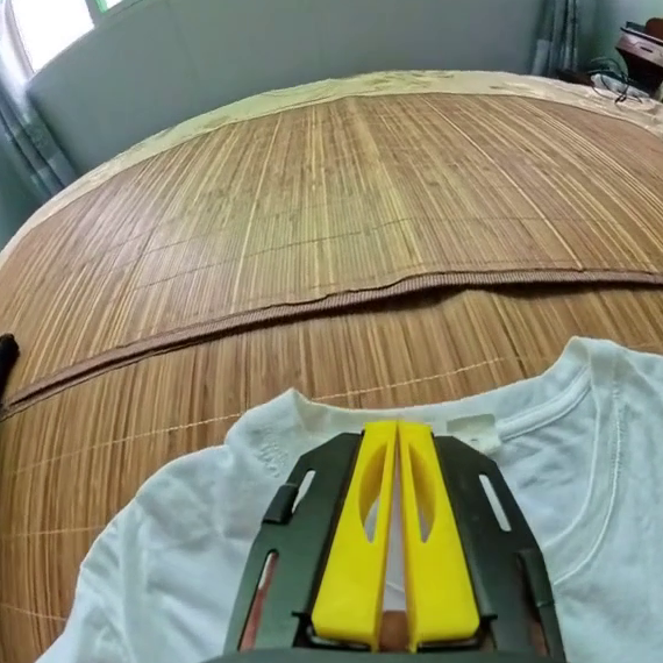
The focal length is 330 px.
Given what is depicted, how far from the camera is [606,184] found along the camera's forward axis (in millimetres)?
327

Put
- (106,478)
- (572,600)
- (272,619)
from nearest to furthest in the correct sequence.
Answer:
(272,619) < (572,600) < (106,478)

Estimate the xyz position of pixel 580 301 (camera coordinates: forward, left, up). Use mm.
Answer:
(222, -198, 38)

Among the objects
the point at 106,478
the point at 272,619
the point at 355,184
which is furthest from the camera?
the point at 355,184

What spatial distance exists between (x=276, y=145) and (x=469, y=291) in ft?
1.444

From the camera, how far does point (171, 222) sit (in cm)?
41.6

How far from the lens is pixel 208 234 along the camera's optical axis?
1.202 ft

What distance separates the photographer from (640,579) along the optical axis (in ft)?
0.278

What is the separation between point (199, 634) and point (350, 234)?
32.3cm

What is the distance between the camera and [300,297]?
26.7 centimetres

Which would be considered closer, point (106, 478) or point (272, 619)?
point (272, 619)

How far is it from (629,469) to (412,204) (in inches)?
11.80

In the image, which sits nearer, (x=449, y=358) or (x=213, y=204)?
(x=449, y=358)

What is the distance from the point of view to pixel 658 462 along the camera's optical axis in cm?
12.2

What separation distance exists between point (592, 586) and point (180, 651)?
9.12 inches

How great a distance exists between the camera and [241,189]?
1.397 ft

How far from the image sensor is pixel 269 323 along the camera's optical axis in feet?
0.859

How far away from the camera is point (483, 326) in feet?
0.714

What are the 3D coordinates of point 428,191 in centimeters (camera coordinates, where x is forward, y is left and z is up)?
(34.1, -9.7, 15.6)

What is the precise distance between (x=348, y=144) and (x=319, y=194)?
16.0 centimetres

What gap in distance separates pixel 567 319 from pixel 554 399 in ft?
0.279

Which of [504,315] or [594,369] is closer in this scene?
[594,369]

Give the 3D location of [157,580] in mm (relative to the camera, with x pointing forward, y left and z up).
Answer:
(143, 112, -134)
